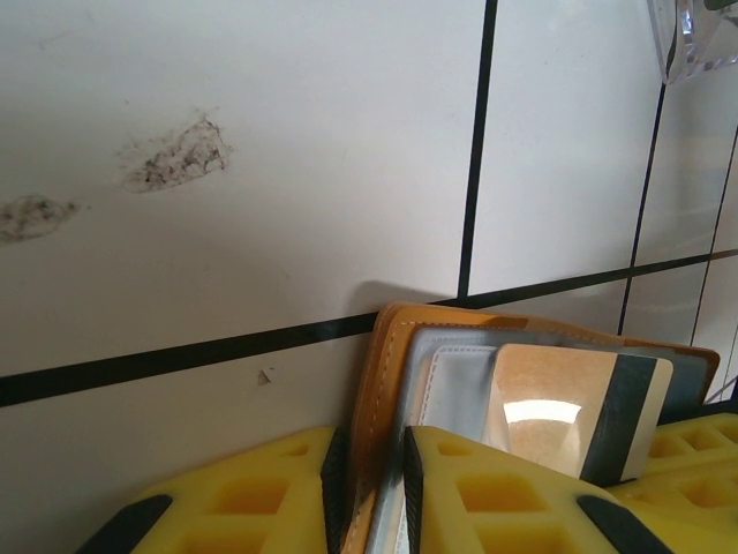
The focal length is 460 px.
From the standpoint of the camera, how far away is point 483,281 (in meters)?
0.115

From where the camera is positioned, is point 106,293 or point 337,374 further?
point 337,374

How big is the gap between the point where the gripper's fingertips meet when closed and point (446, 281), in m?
0.040

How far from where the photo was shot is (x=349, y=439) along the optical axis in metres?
0.094

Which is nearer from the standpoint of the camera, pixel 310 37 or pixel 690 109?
pixel 310 37

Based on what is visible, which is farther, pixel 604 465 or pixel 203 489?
pixel 604 465

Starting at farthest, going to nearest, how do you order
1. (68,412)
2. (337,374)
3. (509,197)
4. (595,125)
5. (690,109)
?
(690,109) > (595,125) > (509,197) > (337,374) > (68,412)

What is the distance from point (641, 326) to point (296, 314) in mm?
171

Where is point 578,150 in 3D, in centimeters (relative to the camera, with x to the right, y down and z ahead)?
(6.1, -3.7, 13.1)

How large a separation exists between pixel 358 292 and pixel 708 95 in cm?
19.2

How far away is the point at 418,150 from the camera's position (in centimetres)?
9.2

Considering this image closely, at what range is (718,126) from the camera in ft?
0.667

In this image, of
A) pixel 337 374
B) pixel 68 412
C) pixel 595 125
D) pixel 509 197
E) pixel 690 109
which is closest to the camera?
pixel 68 412

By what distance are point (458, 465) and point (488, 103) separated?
7.7 cm

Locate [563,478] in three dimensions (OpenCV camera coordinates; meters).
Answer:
(0.029, 0.030, 0.067)

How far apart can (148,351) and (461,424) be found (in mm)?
69

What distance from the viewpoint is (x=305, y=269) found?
0.081 m

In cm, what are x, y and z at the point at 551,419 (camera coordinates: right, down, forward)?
(4.8, 3.6, 11.7)

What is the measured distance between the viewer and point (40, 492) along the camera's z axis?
0.200ft

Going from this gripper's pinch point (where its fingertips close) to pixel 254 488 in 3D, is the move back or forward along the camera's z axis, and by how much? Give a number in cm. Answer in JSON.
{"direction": "back", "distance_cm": 2.3}

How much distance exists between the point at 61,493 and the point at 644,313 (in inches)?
8.06

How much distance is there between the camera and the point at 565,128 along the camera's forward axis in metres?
0.125

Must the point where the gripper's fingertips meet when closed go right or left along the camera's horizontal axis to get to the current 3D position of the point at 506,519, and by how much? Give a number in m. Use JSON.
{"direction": "right", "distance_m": 0.016}

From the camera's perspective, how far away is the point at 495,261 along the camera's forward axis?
0.116 metres

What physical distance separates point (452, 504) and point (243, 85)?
2.61 inches

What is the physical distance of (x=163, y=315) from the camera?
6.7cm

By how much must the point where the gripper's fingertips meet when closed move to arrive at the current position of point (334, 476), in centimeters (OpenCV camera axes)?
(-0.7, 0.2, -1.1)
